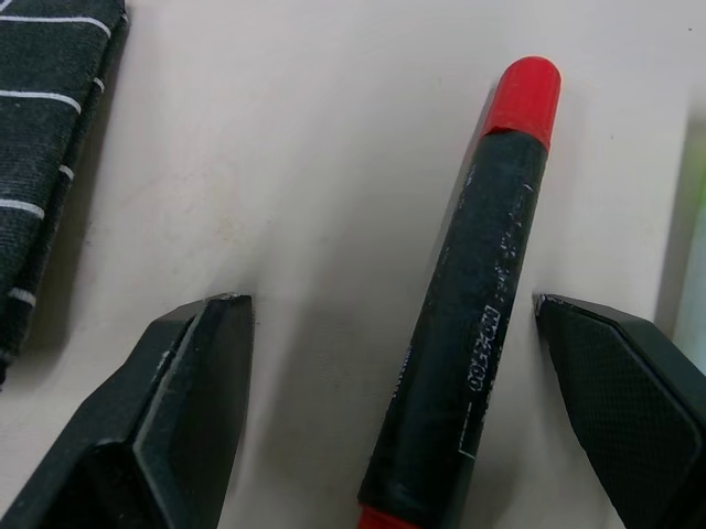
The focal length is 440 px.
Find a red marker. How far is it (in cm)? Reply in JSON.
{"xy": [485, 277], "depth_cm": 8.9}
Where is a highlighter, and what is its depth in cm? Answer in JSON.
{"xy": [699, 254], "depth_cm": 10.4}
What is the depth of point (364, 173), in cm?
11.3
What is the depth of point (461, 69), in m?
0.13
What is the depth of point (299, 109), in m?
0.12
